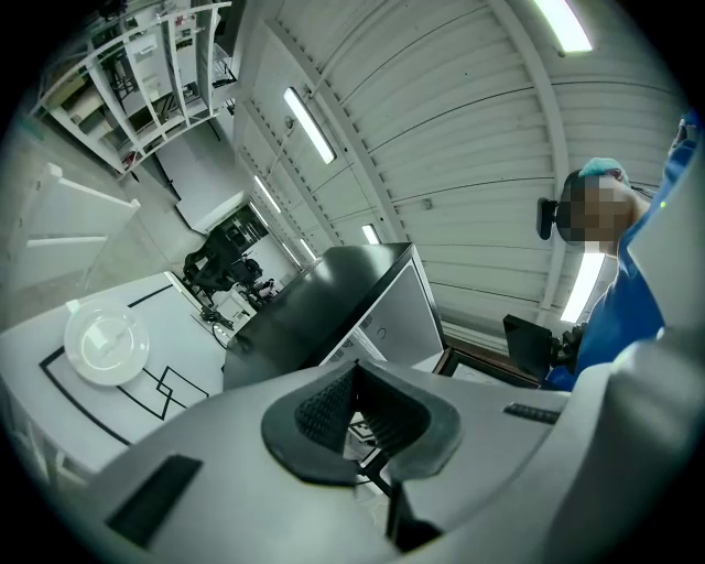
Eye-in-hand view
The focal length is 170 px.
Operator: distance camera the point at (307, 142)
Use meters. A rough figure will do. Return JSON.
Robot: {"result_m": 2.3}
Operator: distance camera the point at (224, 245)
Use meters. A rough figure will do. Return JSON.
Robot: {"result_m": 1.8}
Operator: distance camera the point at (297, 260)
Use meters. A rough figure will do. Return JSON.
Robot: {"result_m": 4.5}
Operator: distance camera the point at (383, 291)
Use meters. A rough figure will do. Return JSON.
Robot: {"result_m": 0.3}
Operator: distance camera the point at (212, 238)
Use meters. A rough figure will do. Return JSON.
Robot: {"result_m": 1.8}
